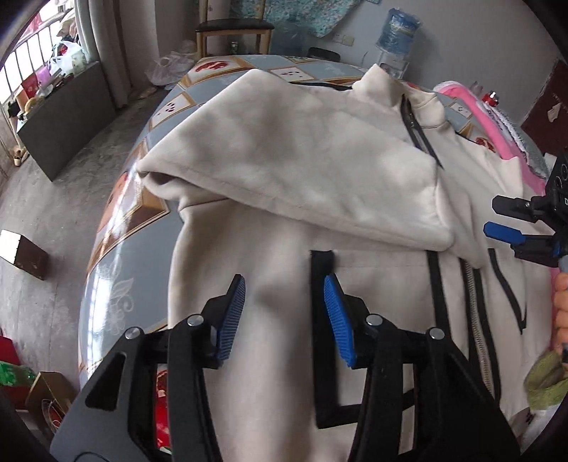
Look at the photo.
[request] Is the separation between the point at (360, 132) and the camera under 300 mm?
Options: No | Yes
[reply] Yes
[request] Which has the larger distance to the camera, the point at (194, 148) or the point at (347, 375)?
Options: the point at (194, 148) | the point at (347, 375)
[reply] the point at (194, 148)
[request] Which one is more in the foreground, the point at (430, 172) or the point at (292, 388)?
Options: the point at (292, 388) | the point at (430, 172)
[reply] the point at (292, 388)
